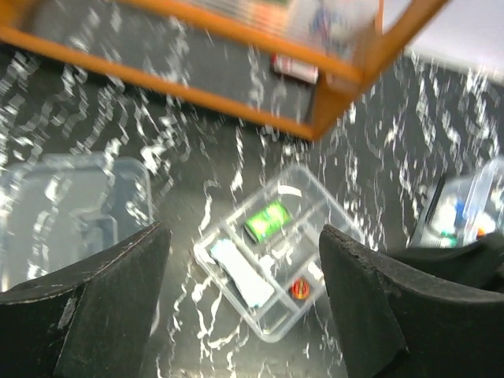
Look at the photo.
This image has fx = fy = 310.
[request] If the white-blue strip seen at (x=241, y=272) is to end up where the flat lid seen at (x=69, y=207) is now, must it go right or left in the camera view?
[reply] Left.
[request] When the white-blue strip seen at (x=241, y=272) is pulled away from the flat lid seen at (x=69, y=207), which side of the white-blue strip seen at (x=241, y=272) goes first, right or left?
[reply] Right.
